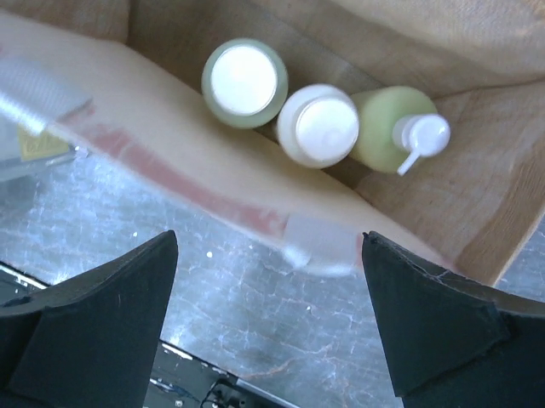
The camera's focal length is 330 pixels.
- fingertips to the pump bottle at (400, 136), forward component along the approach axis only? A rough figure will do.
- 5 inches or so.
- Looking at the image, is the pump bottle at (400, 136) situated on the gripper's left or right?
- Right, that's it.
